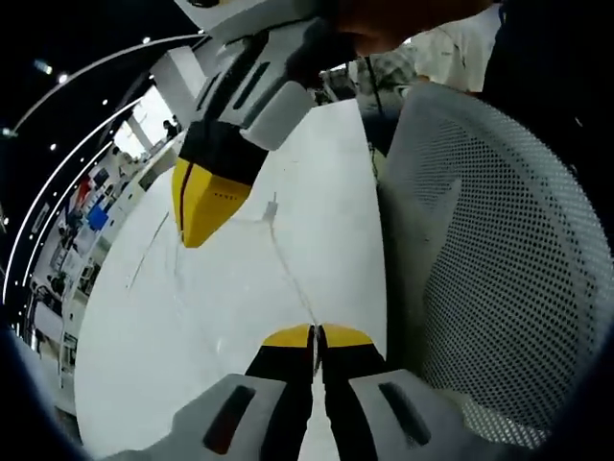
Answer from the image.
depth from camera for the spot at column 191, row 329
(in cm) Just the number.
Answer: 22.8
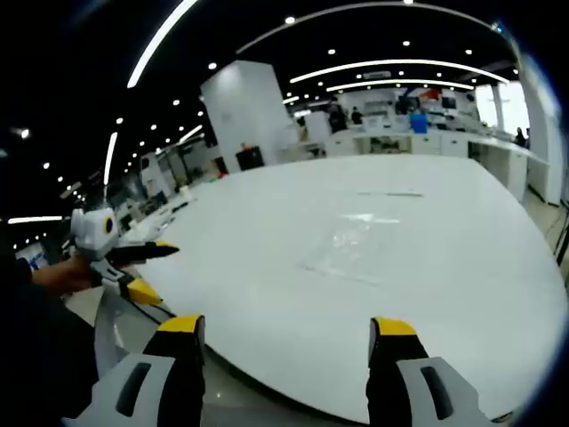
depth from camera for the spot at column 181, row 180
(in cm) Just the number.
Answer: 439.3
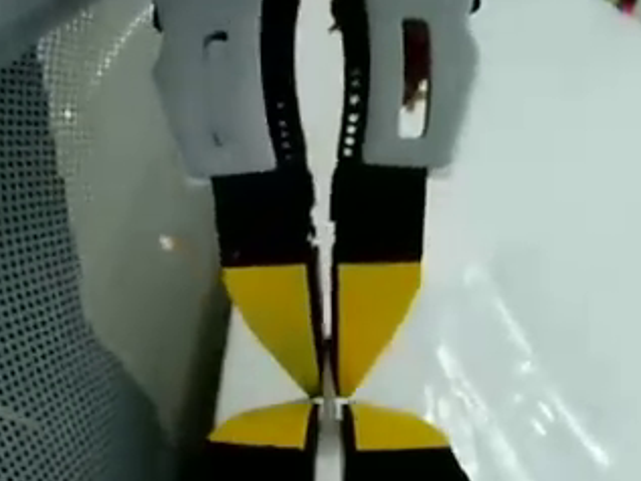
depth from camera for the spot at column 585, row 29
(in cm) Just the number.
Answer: 71.5
